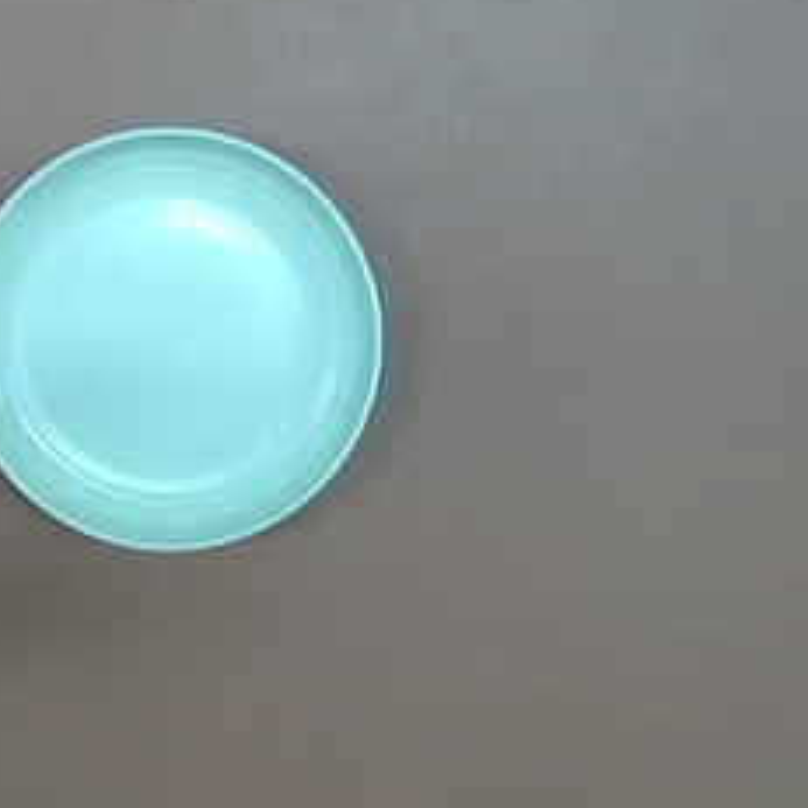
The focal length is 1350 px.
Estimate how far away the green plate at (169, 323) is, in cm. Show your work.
True span ≈ 19.7 cm
Edges: (169, 131), (169, 547)
Span in pixels = 547 − 131 = 416 px
Distance from the camera = focal length × true span / span in pixels = 1350 × 19.7 / 416 = 63.9 cm
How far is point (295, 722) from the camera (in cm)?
68.7
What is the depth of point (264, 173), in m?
0.625
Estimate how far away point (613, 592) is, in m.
0.677
